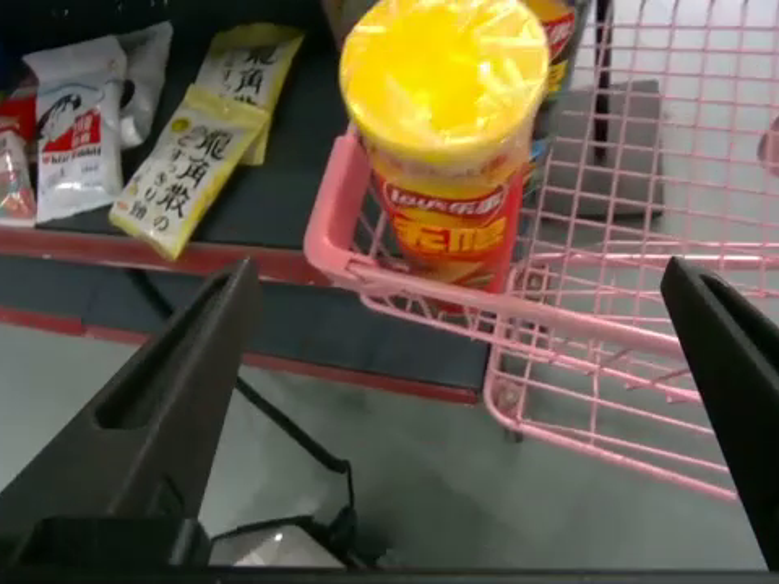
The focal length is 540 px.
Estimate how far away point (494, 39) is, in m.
0.172
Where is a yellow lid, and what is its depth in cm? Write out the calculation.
Pixel: (445, 57)
Endpoints: (341, 81), (544, 81)
Span in pixels = 544 − 341 = 203 px
Actual span ≈ 6.5 cm
Depth = focal length × actual span ÷ span in pixels = 540 × 6.5 ÷ 203 = 17.3 cm
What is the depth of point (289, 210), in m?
0.563
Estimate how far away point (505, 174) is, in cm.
19.6
